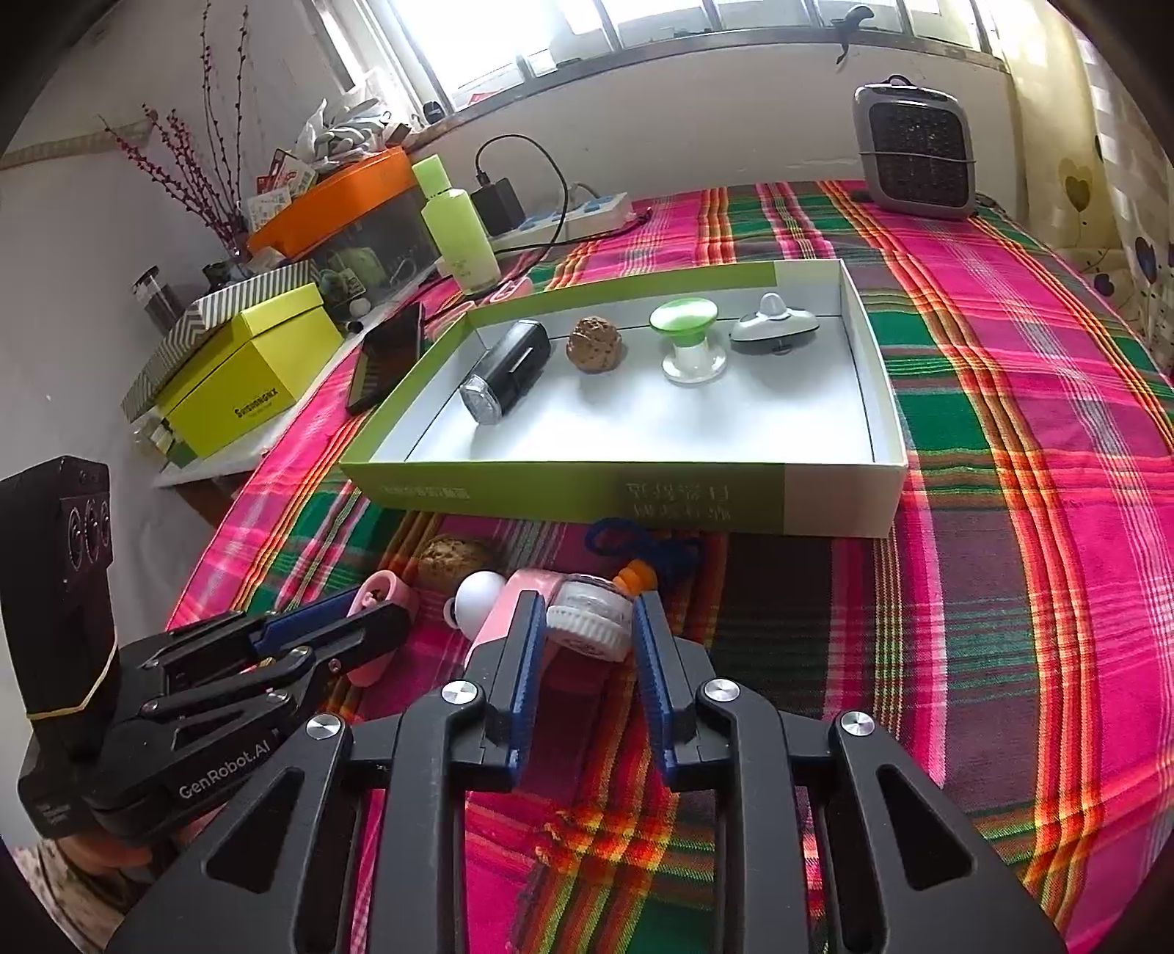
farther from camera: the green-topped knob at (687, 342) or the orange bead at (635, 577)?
the green-topped knob
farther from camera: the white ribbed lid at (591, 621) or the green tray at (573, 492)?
the green tray
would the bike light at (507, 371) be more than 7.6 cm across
no
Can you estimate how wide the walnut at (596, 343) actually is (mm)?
30 mm
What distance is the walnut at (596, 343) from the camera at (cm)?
22.2 cm
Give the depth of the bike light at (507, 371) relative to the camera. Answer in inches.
9.2 in
